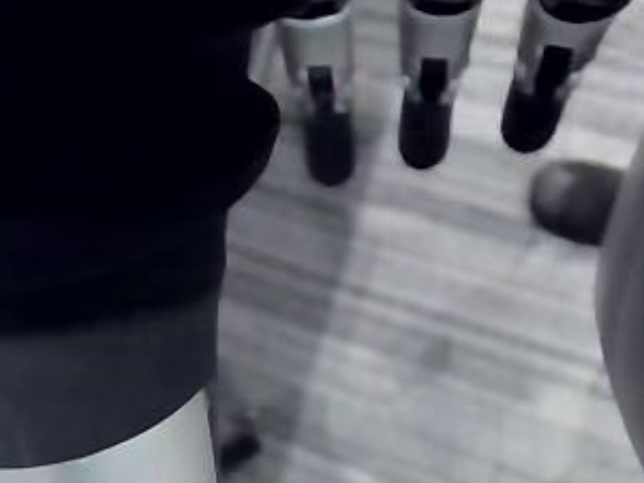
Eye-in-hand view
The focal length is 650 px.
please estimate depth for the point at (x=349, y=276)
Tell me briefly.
The point at (x=349, y=276) lies at roughly 63.2 cm from the camera.

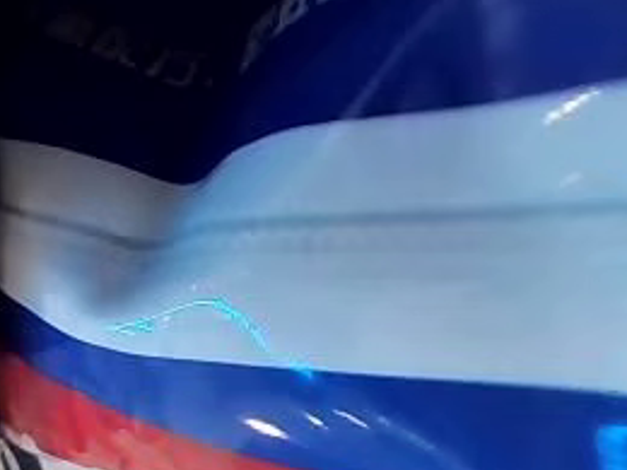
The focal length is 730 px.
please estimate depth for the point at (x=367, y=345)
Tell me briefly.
The point at (x=367, y=345) lies at roughly 6.0 cm from the camera.

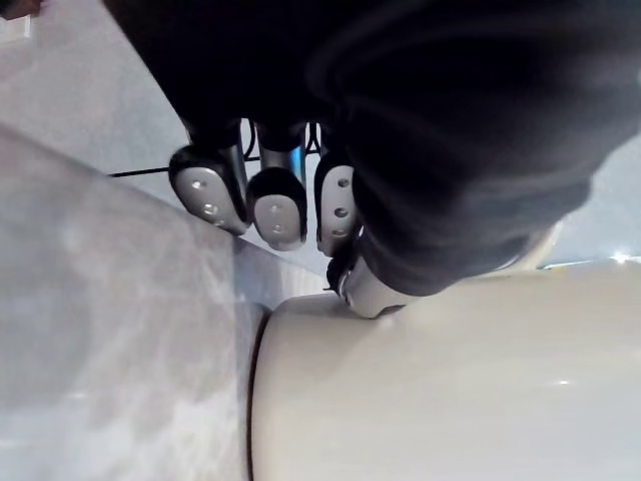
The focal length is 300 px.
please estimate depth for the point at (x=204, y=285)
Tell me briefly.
The point at (x=204, y=285) lies at roughly 8.4 cm from the camera.

